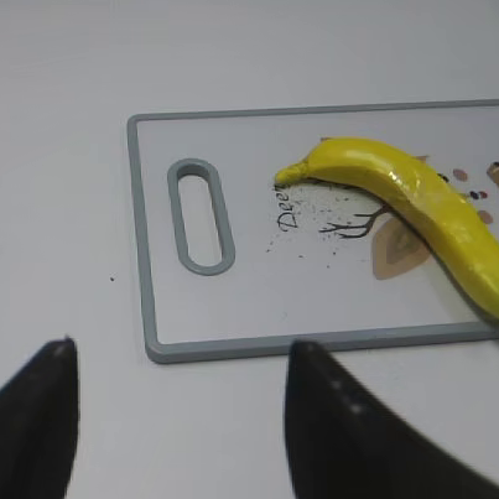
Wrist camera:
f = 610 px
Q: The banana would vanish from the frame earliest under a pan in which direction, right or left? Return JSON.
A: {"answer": "left"}
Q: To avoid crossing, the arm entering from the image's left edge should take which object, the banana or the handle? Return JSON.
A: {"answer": "the handle"}
